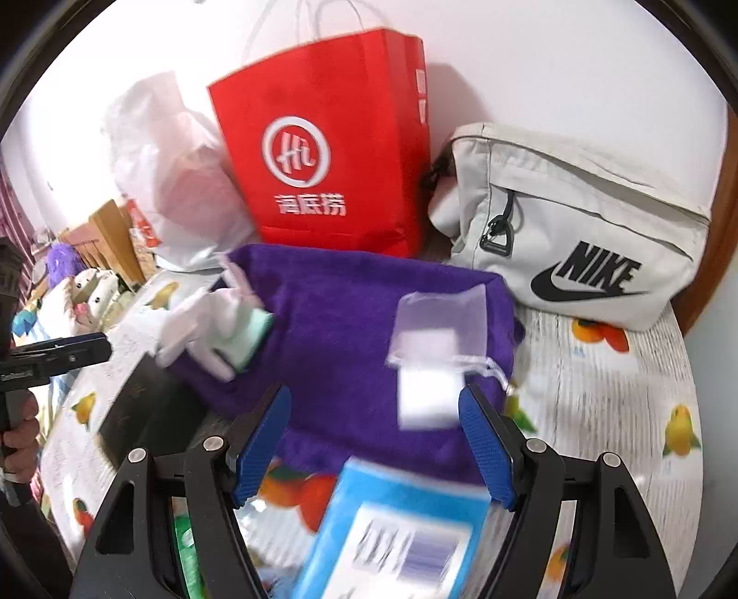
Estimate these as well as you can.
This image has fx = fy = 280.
1. Where along the depth axis is pixel (372, 209), counting from the camera in millimetres? Return JSON.
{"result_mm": 283}
2. For this image, determine the depth of pixel (169, 318). In millimetres, please. Return JSON.
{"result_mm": 222}
3. hey which is further back, pixel (282, 278) or pixel (379, 160)
Return JSON.
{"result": "pixel (282, 278)"}
4. How far back from the lens is pixel (309, 244) in millimetres? Return JSON.
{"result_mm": 351}
